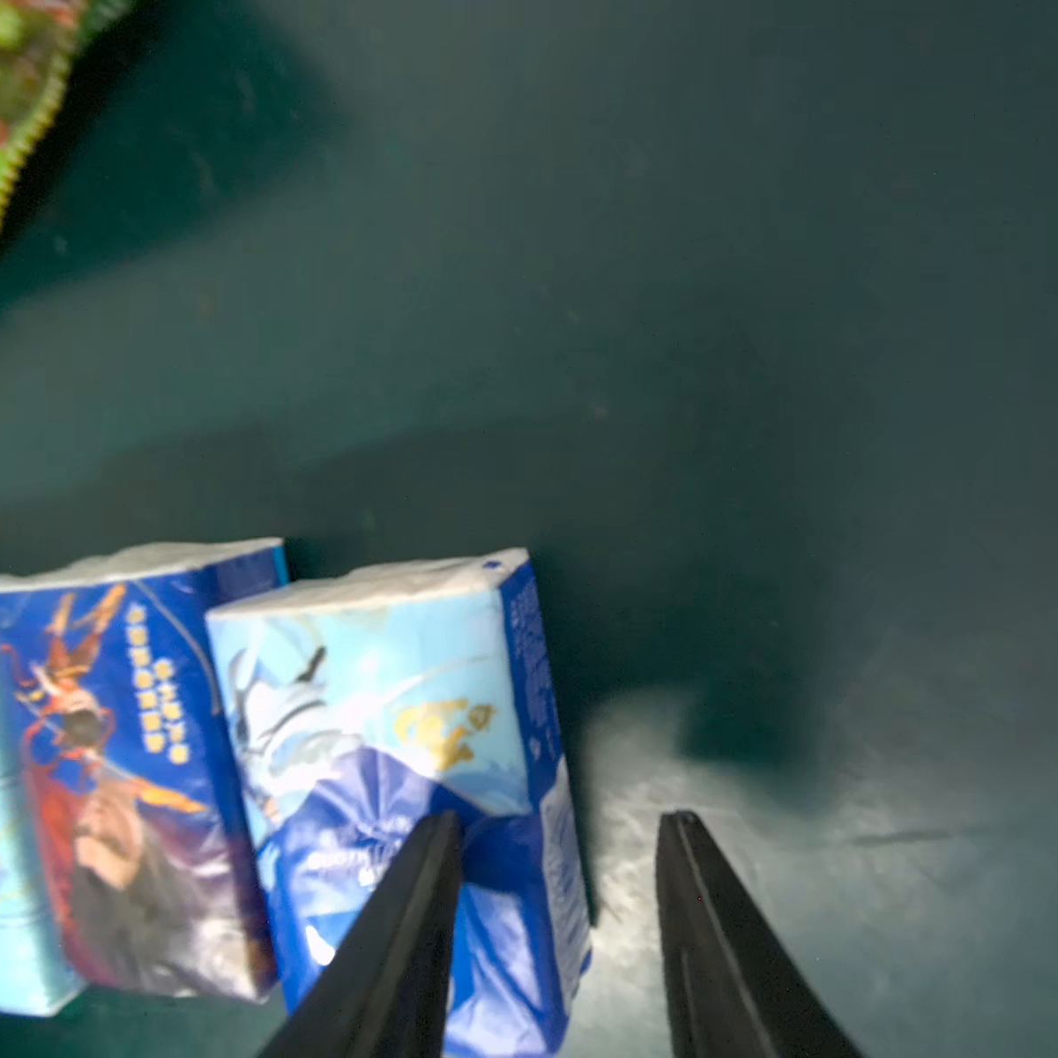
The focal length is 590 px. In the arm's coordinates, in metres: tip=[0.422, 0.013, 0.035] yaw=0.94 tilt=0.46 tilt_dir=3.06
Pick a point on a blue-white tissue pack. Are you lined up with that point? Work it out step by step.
Blue-white tissue pack: at (392, 718)
Going straight down, the gripper lands at: (536, 860)
Gap right in the image ≈ -0.021 m
Gap up in the image ≈ 0.023 m
Image right, in the arm's axes = (cos(yaw), sin(yaw)) = (cos(0.94), sin(0.94)) = (0.590, 0.808)
Image up, in the arm's axes = (-sin(yaw), cos(yaw)) = (-0.808, 0.590)
Move = gap right × image right + gap up × image up = -0.021 × (0.590, 0.808) + 0.023 × (-0.808, 0.590) = (-0.031, -0.003) m
New position = tip + move = (0.422, 0.013) + (-0.031, -0.003) = (0.391, 0.010) m
Distance to move = √((-0.031)² + (-0.003)²) = 0.031 m
Lined up (within 0.02 m)? 0.031 ≥ 0.02, so no
